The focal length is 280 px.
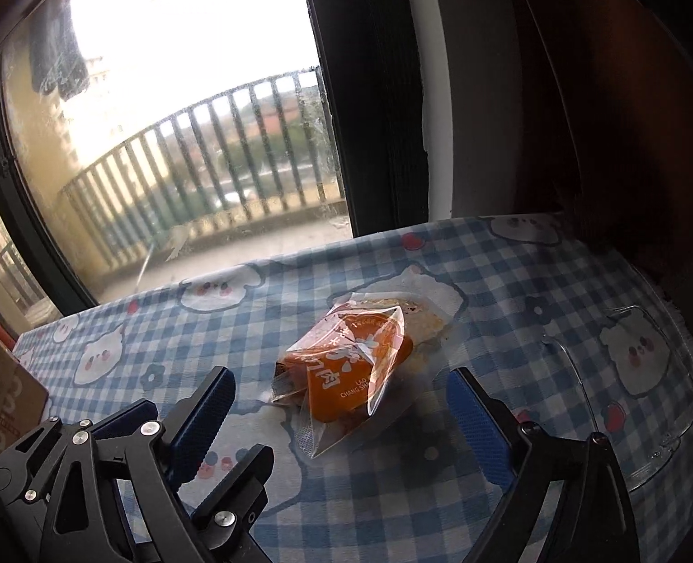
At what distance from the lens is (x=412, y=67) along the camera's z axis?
27.0cm

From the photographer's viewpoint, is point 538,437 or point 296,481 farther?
point 296,481

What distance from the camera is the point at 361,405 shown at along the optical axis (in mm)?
122

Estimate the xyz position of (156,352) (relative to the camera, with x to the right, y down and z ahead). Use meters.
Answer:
(-0.184, 0.067, 0.217)

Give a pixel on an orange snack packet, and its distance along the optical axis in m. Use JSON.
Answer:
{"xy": [355, 363], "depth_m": 0.138}

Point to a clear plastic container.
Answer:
(636, 391)

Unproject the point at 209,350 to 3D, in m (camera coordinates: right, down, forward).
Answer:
(-0.117, 0.058, 0.212)

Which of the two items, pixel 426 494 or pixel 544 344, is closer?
pixel 426 494

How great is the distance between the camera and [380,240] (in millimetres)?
274

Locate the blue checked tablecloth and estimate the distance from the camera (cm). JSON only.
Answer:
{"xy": [387, 504], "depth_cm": 11.2}

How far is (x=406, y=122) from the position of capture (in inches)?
12.79

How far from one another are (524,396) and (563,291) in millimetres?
116

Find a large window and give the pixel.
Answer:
[184,142]

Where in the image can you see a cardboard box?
(7,391)

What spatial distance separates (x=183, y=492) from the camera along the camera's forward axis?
0.120m

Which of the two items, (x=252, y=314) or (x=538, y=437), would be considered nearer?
(x=538, y=437)

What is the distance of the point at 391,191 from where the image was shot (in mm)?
415

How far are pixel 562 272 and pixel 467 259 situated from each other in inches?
3.98

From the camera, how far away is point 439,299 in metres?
0.213

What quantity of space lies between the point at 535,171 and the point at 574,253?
0.129 metres

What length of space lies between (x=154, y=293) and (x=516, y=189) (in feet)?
1.613

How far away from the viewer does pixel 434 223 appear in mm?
280
